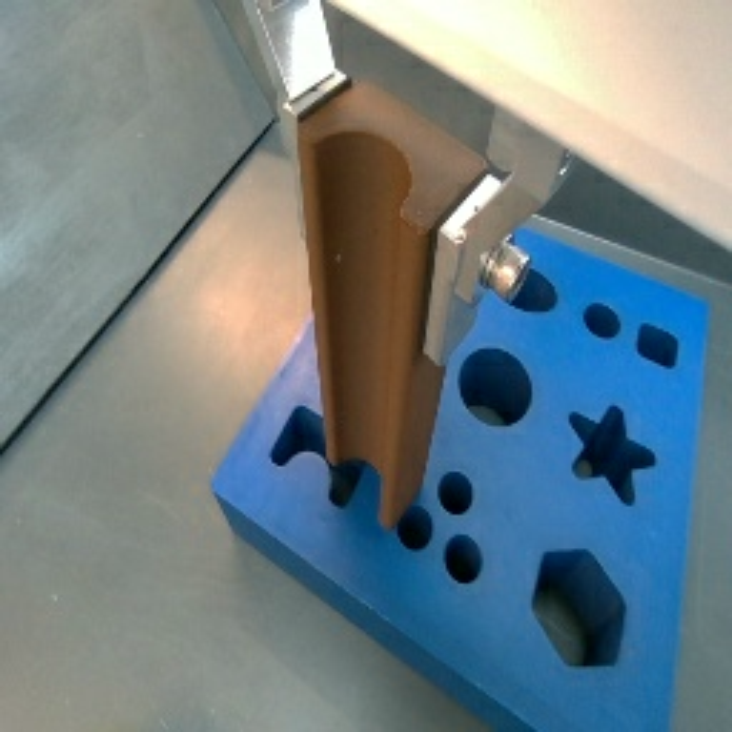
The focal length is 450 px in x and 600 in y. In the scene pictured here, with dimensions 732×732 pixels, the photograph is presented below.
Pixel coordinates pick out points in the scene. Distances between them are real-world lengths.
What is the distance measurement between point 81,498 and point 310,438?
15.8 centimetres

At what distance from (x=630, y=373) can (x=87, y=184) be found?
410 mm

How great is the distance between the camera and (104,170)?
0.370 meters

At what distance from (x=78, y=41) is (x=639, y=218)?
18.68 inches

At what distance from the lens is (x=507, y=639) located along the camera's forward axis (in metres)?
0.198

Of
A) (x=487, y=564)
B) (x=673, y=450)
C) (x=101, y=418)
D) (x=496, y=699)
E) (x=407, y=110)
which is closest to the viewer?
(x=407, y=110)

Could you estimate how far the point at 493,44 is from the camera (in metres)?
0.075

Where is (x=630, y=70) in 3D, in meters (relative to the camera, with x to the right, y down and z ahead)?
(0.040, -0.033, 0.065)

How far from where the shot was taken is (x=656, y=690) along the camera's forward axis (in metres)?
0.187

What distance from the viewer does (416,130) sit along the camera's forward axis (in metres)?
0.119

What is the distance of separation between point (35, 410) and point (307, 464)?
0.225 metres

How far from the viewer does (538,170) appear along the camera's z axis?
0.306ft

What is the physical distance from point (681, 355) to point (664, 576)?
0.107 meters

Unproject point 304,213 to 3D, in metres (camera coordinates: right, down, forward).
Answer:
(-0.016, -0.034, 0.132)

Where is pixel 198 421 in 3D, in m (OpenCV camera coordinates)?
(-0.113, 0.030, 0.315)

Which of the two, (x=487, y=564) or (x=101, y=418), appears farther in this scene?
(x=101, y=418)

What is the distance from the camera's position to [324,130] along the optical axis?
0.118 metres

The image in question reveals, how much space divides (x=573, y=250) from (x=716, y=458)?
135mm

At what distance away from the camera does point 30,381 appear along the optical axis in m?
0.321

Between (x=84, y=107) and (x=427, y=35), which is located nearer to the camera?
(x=427, y=35)

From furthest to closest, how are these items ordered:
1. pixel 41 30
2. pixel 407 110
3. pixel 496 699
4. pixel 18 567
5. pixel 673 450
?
pixel 41 30 > pixel 18 567 > pixel 673 450 > pixel 496 699 > pixel 407 110

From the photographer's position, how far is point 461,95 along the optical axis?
1.214 ft

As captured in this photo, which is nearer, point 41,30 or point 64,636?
point 64,636
